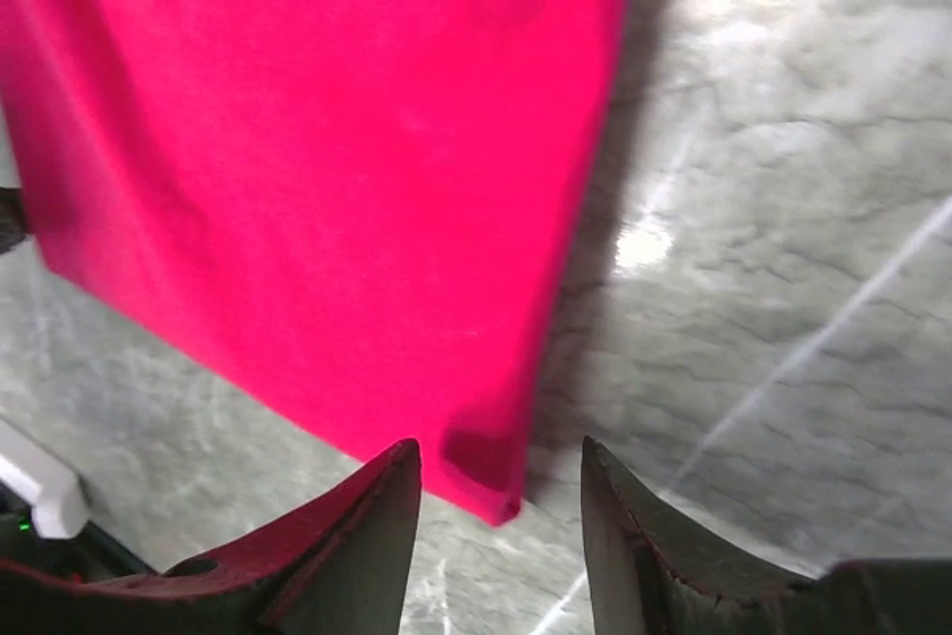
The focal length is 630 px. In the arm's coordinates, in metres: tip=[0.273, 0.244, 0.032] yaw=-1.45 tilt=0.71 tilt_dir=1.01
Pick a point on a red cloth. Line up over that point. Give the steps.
Red cloth: at (326, 194)
Spot straight below the gripper: (512, 444)
Gap right in the image ≈ -0.051 m
Gap up in the image ≈ 0.056 m
Image right, in the arm's axes = (cos(yaw), sin(yaw)) = (cos(-1.45), sin(-1.45)) = (0.121, -0.993)
Image up, in the arm's axes = (-sin(yaw), cos(yaw)) = (0.993, 0.121)
Move = gap right · image right + gap up · image up = -0.051 · (0.121, -0.993) + 0.056 · (0.993, 0.121) = (0.049, 0.057) m
Target = tip + move = (0.273, 0.244) + (0.049, 0.057) = (0.322, 0.301) m
Distance to move = √(0.049² + 0.057²) = 0.075 m
Already lined up (within 0.02 m)? 0.075 ≥ 0.02, so no
